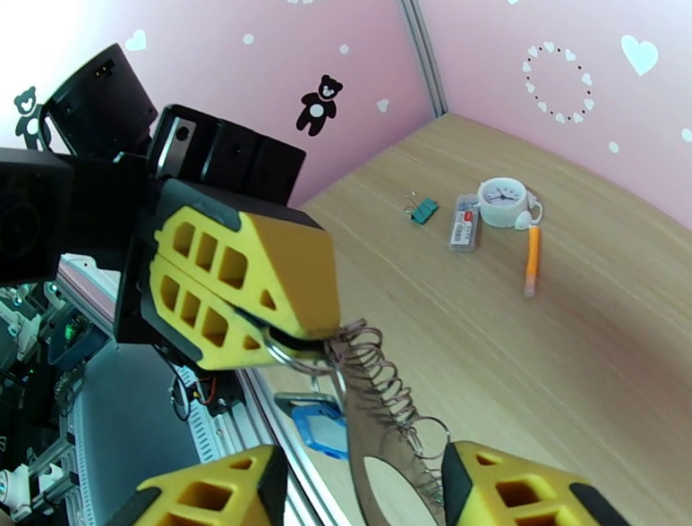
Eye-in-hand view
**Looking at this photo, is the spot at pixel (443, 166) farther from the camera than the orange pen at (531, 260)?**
Yes

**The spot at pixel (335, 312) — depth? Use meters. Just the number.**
0.101

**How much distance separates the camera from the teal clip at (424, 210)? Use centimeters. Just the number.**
67.1

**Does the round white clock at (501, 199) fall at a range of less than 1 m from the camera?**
Yes

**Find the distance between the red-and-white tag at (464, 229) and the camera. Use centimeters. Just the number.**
59.6

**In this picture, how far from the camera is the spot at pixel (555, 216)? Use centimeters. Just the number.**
56.3

